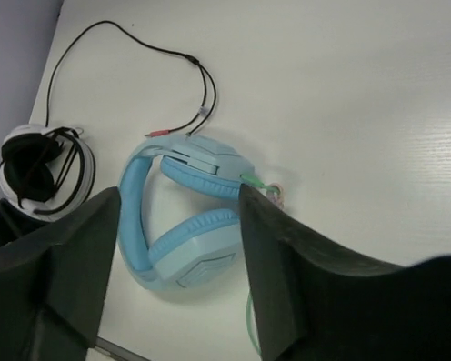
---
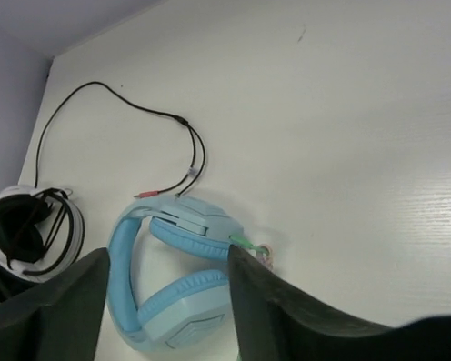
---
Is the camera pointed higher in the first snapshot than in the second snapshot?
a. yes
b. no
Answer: b. no
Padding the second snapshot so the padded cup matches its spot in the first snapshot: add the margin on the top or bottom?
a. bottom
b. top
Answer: a. bottom
